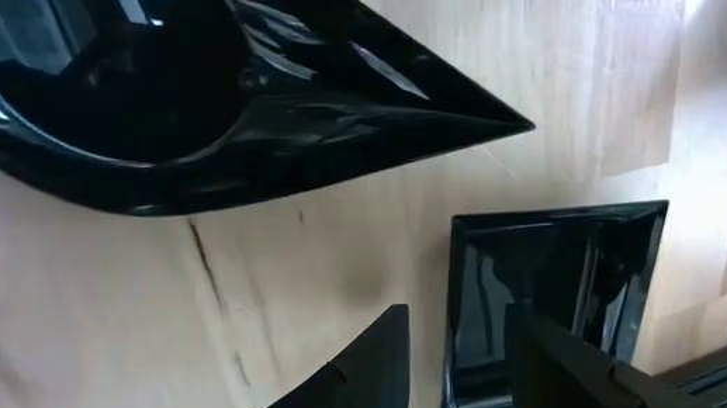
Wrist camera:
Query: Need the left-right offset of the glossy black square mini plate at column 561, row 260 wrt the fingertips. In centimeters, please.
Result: 2.9 to the right
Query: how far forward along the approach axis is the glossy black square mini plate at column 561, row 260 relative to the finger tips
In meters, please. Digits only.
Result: 0.027
